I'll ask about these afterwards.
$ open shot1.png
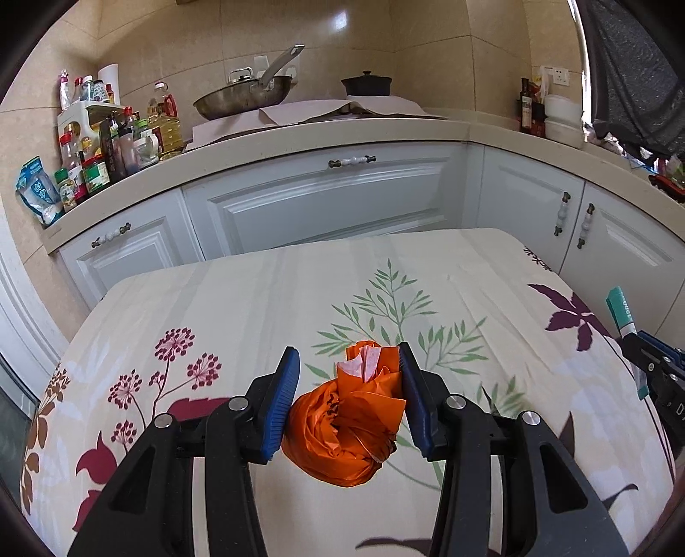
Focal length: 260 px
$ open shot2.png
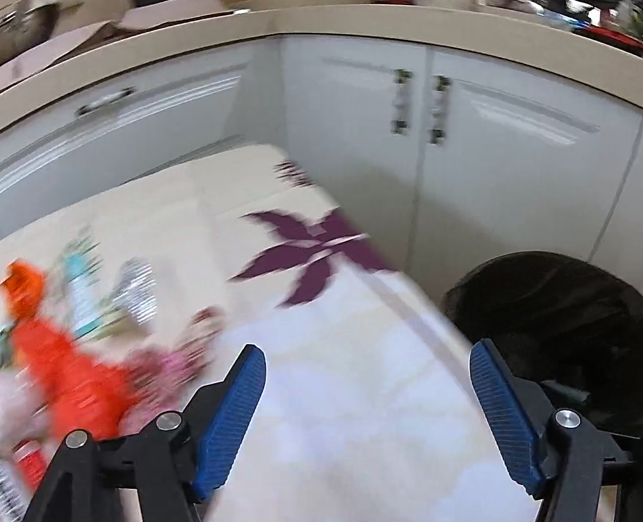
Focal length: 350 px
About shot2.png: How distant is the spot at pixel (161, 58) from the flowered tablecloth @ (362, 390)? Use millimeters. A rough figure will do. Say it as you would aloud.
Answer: six hundred seventy-one millimetres
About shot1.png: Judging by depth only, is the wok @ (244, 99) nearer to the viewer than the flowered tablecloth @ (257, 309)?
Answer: no
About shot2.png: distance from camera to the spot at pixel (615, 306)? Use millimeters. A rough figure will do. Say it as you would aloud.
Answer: three hundred one millimetres
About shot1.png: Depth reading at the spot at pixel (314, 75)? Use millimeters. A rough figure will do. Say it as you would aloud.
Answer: eight hundred twenty-seven millimetres
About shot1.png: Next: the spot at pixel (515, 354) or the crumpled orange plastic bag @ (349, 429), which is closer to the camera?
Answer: the crumpled orange plastic bag @ (349, 429)
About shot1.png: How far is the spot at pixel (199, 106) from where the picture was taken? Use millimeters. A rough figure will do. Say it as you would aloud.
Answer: five hundred forty-seven millimetres
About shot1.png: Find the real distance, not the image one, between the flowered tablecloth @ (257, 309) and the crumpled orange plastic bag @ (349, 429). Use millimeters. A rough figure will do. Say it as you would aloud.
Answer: two hundred thirty-four millimetres
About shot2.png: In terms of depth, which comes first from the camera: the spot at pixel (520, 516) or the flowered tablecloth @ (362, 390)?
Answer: the spot at pixel (520, 516)
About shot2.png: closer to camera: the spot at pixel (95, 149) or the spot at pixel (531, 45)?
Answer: the spot at pixel (531, 45)
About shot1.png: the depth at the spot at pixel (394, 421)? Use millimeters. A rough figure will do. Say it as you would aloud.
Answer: seventy-nine millimetres
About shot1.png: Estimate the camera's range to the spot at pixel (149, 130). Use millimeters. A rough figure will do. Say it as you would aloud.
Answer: four hundred eighty-three millimetres
